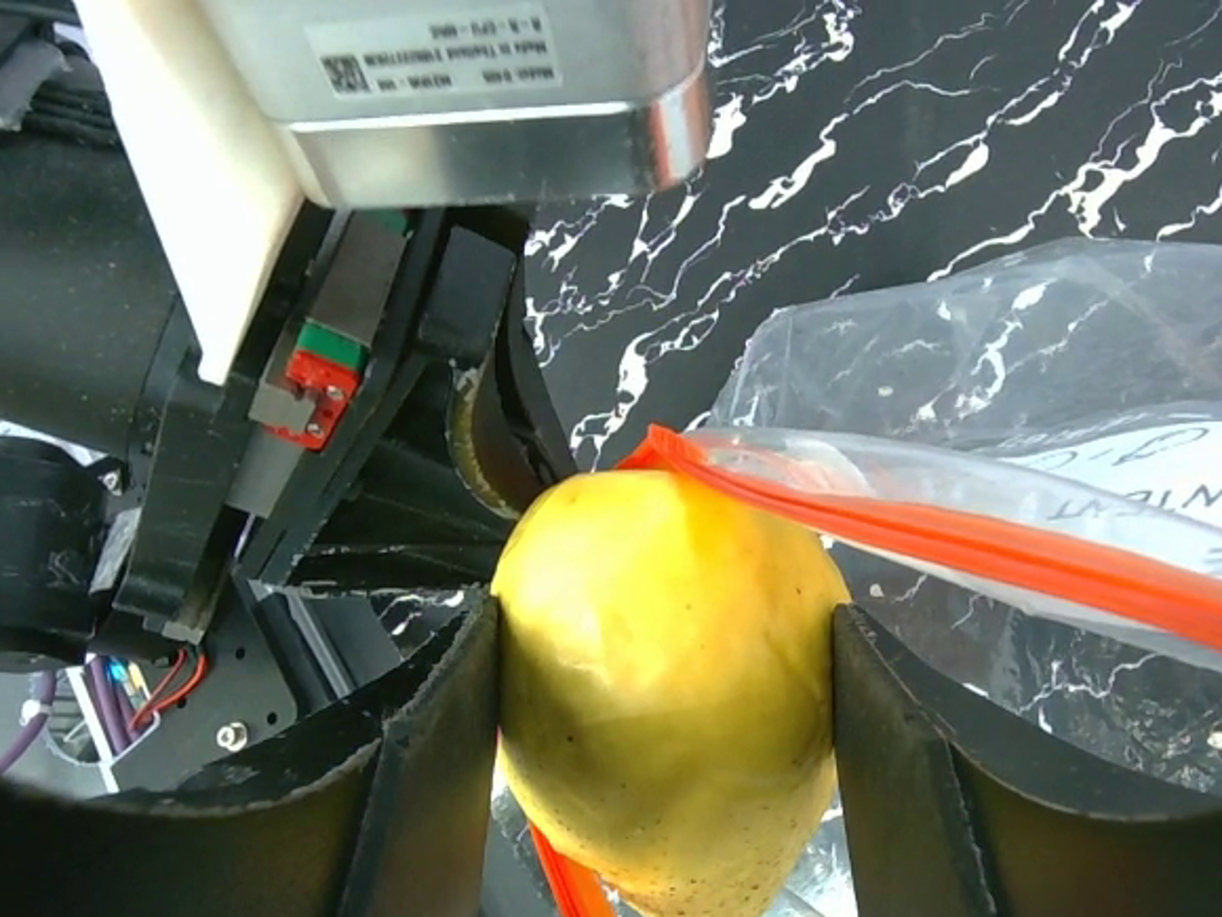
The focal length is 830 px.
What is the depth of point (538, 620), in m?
0.131
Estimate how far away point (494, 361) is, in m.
0.150
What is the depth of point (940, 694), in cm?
9.9
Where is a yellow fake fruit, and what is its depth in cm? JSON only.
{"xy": [664, 648], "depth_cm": 12.6}
